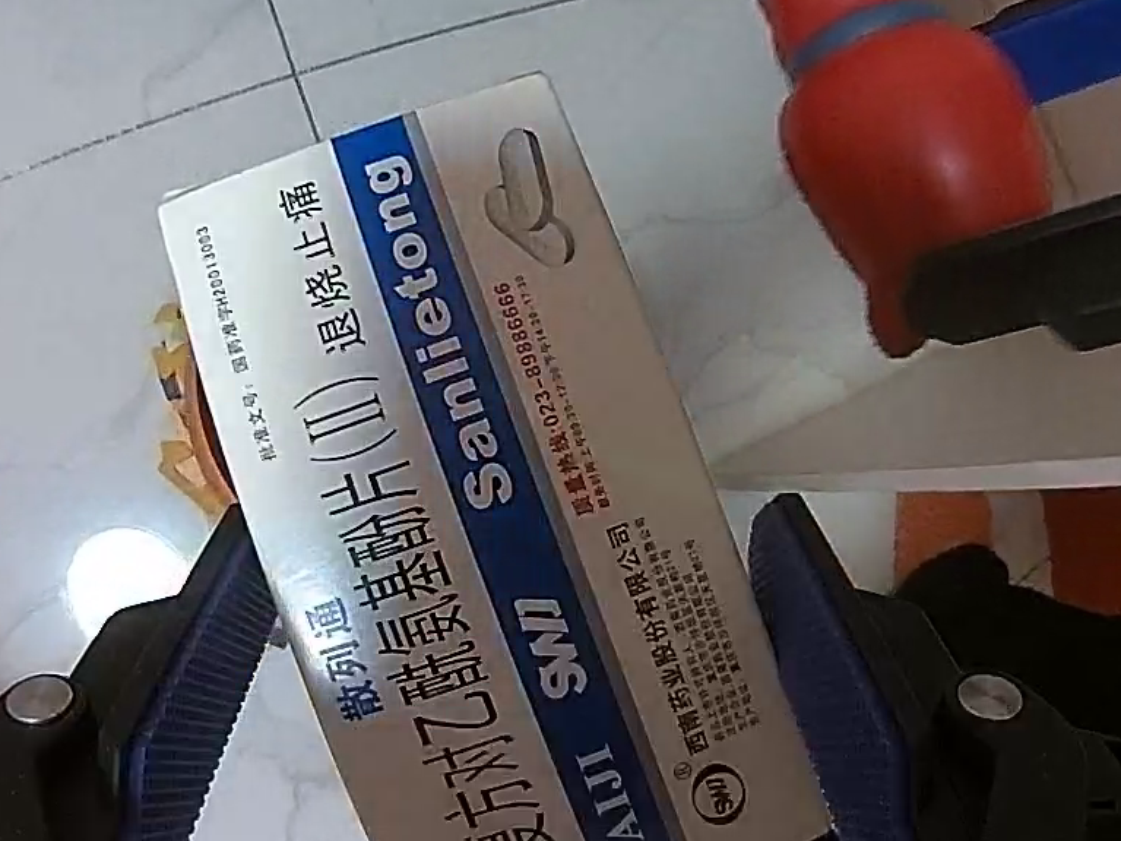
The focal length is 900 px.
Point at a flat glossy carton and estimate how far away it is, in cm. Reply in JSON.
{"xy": [474, 518], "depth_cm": 10.2}
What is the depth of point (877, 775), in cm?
6.9
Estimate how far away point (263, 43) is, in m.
0.813
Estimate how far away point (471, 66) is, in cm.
85.0
